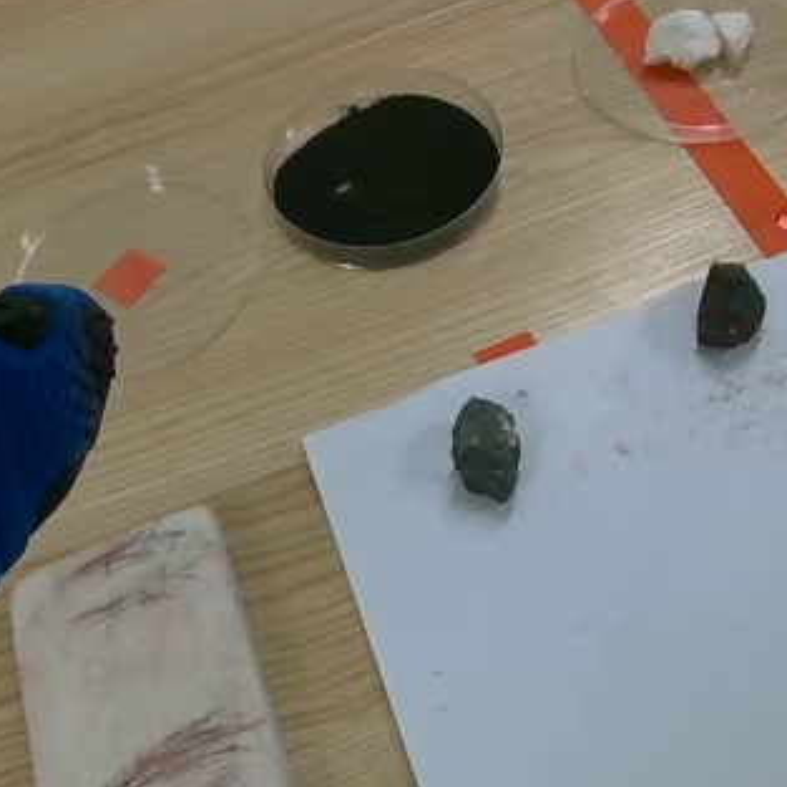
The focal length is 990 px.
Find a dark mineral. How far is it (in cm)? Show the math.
Pixel: (484, 448)
Edge pixels: (486, 401), (486, 496)
Apparent size = 496 - 401 = 95 px
True size ≈ 2.7 cm
Depth = focal length · true size / apparent size = 990 · 2.7 / 95 = 28.1 cm
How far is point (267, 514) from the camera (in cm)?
29.8
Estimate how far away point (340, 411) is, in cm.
31.5
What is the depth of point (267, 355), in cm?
33.0
